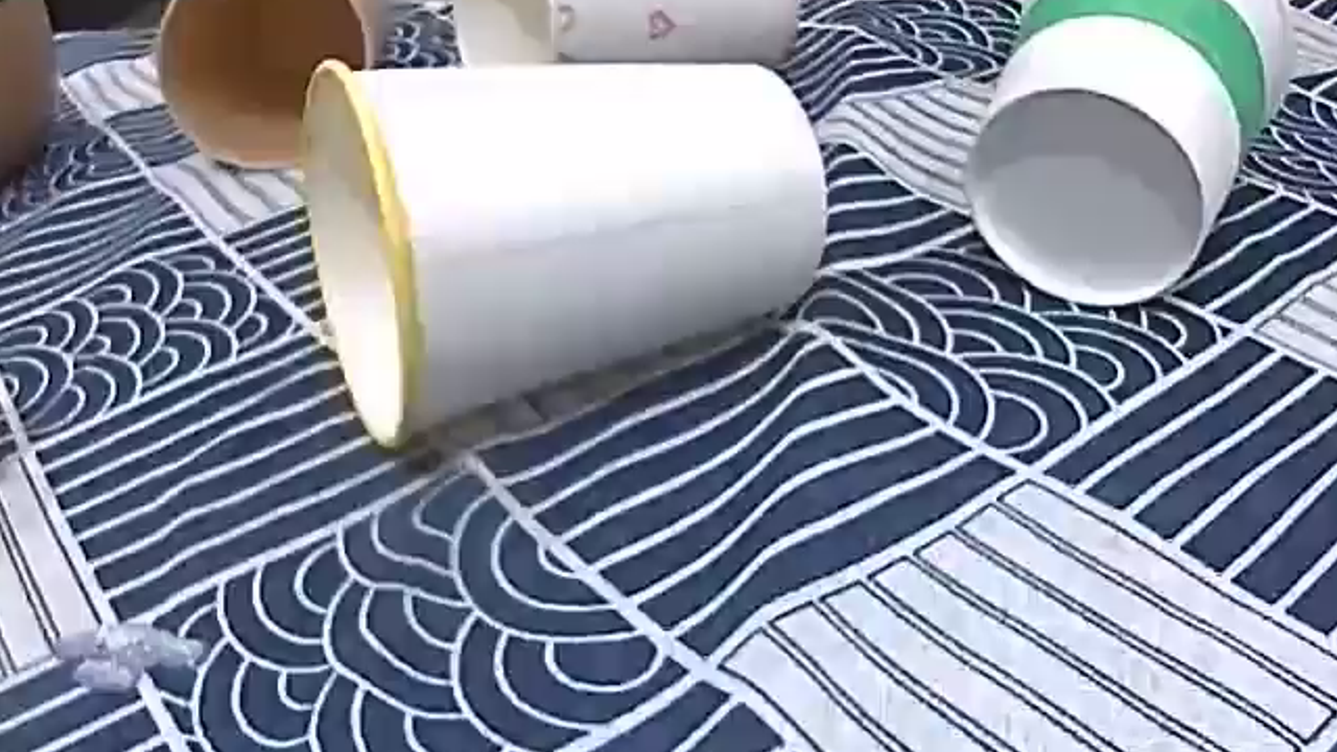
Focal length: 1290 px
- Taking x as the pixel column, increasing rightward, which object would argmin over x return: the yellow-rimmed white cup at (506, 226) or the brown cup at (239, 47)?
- the brown cup
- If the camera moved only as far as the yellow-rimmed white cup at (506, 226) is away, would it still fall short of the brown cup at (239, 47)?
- yes
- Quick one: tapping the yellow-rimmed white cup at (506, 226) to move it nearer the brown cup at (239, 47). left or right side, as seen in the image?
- right
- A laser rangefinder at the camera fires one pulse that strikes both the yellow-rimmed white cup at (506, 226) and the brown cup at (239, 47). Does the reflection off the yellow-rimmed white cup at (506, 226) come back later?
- no
